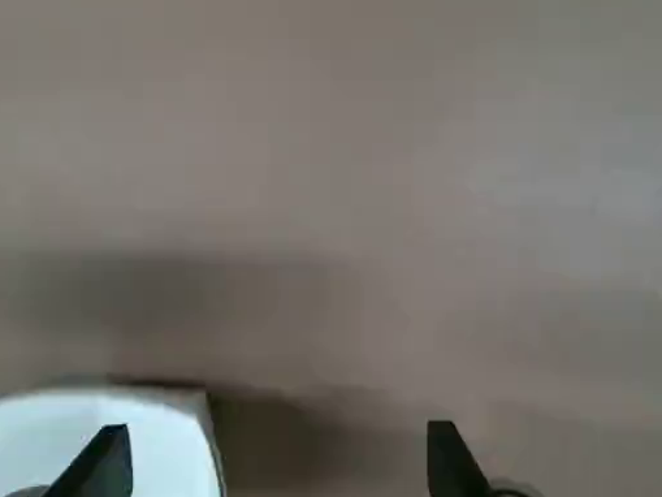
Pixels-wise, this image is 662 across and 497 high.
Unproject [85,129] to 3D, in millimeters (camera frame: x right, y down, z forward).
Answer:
(-99, -48, 197)

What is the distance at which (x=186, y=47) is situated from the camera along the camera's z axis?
0.194 m

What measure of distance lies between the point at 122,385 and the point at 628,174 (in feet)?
0.674

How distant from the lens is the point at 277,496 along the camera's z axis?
0.638ft

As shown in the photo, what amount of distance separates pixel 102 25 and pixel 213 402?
15.6 cm

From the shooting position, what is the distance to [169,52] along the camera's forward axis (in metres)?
0.195

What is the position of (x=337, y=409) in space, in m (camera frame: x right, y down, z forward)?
(0.002, 0.062, 0.193)

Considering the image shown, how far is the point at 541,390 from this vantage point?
18.8cm

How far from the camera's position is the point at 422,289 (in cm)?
19.0

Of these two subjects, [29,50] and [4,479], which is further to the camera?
[29,50]

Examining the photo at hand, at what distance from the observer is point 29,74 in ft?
0.651

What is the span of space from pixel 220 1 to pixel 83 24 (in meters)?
0.056

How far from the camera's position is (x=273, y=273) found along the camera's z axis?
0.636ft

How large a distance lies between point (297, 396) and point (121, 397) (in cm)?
6.4

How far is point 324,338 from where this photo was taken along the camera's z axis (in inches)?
7.59

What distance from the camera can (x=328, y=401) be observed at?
7.60 inches

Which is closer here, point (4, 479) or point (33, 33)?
point (4, 479)

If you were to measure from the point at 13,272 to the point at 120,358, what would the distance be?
0.187 feet

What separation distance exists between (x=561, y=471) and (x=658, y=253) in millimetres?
87

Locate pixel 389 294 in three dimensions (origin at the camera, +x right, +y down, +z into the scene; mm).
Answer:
(22, 17, 191)
